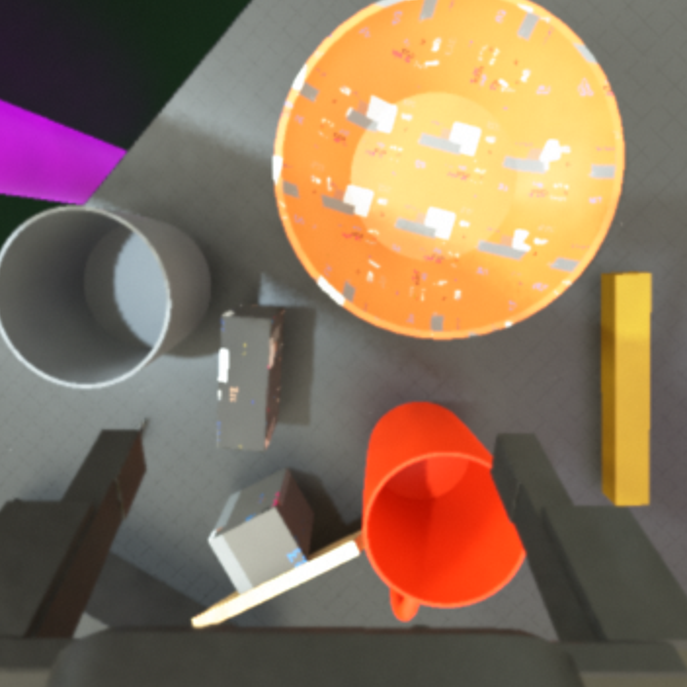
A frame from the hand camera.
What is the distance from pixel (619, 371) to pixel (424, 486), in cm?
roughly 17cm
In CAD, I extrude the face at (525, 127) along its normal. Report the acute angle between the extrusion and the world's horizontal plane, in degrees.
roughly 44 deg
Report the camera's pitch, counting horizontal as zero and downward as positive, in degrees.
roughly 79 deg
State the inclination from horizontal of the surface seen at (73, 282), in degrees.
roughly 87 deg
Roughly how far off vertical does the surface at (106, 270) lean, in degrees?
roughly 90 deg
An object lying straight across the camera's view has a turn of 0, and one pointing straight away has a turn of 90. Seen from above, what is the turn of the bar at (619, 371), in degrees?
roughly 87 deg
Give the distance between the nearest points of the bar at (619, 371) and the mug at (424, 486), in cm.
roughly 10cm
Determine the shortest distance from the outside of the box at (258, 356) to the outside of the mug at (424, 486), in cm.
roughly 7cm
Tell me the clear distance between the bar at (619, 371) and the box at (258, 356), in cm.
roughly 24cm
